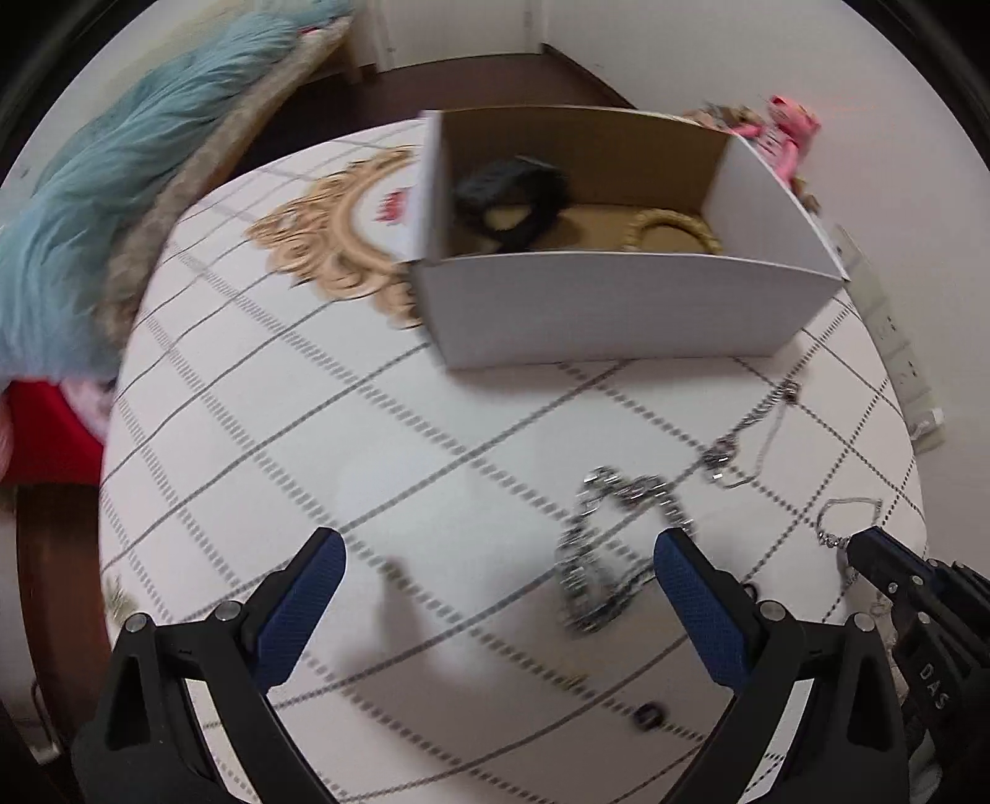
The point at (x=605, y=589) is 0.0 centimetres above the table.
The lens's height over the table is 14.8 centimetres.
